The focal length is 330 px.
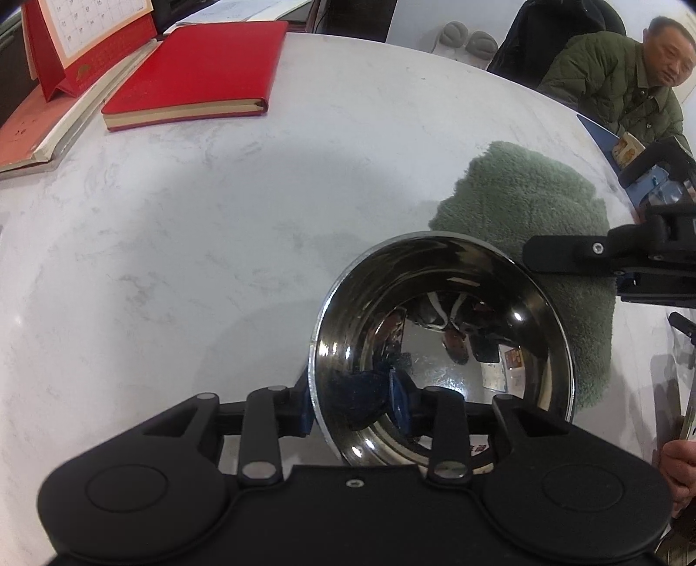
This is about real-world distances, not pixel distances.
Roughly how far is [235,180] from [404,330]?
0.171m

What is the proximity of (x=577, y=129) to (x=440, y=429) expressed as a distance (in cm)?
58.3

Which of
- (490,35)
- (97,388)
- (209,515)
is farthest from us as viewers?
(490,35)

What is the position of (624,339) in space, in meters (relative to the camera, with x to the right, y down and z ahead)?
(0.262, 0.039, 0.234)

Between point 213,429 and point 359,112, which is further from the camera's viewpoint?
point 359,112

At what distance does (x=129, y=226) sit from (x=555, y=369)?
0.283 m

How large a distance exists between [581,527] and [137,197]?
0.965ft

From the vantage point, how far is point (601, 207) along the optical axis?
0.128 m

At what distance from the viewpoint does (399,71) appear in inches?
13.50

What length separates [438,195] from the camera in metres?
0.252

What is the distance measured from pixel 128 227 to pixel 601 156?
632 millimetres

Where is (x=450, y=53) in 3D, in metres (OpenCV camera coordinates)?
(0.574, -1.499, 1.490)

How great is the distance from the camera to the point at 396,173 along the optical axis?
25.4 cm

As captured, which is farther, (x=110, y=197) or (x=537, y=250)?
(x=110, y=197)

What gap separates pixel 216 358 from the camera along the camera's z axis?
0.559ft

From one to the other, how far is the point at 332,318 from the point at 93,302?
0.171m

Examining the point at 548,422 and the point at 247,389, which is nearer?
the point at 548,422

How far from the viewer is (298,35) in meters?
0.355

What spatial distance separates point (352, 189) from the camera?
0.237 metres

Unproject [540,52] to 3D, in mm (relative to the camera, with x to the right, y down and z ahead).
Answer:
(673, -901, 776)

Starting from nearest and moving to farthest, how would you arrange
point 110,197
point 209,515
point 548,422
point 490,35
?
point 209,515 → point 548,422 → point 110,197 → point 490,35

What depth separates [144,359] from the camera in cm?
16.0

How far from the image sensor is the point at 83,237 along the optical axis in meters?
0.181
